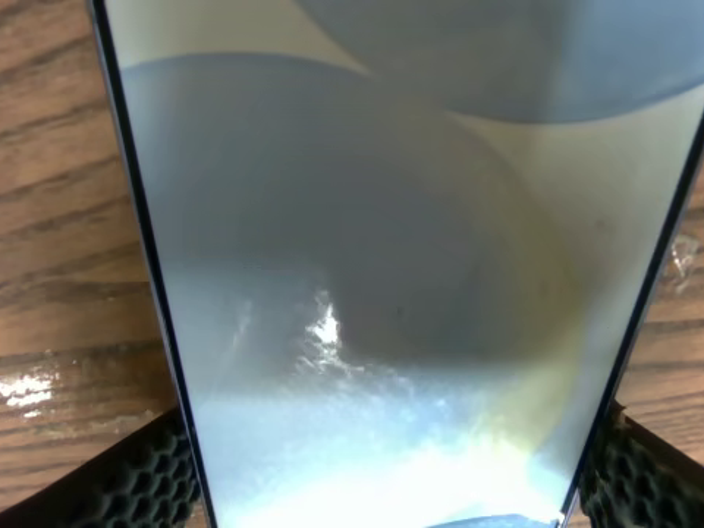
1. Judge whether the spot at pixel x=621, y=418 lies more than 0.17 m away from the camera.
nope
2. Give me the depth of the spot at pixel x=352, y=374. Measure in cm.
about 8.3 cm
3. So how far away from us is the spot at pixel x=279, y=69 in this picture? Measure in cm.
about 6.4 cm
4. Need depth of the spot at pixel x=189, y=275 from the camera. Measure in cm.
about 7.7 cm
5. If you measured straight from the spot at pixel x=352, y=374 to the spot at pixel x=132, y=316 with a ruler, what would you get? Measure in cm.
about 4.1 cm
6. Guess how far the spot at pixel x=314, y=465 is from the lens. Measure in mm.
about 92 mm
